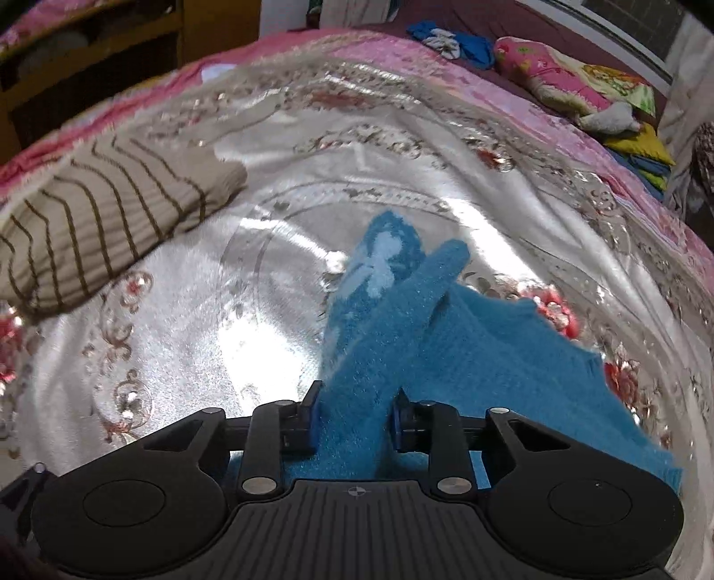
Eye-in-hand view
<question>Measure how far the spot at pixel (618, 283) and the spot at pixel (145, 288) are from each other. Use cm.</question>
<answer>Close to 55.7 centimeters.</answer>
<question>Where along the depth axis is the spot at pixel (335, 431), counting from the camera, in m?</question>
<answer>I'd say 0.106 meters.</answer>
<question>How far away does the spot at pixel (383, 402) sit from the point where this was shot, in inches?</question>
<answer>I'd estimate 4.3 inches.</answer>
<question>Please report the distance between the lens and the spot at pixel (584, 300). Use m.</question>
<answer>0.329 meters, roughly.</answer>
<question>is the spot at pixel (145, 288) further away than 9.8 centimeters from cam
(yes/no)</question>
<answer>Yes.</answer>
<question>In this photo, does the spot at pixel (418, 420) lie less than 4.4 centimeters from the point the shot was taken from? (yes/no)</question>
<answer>No.</answer>
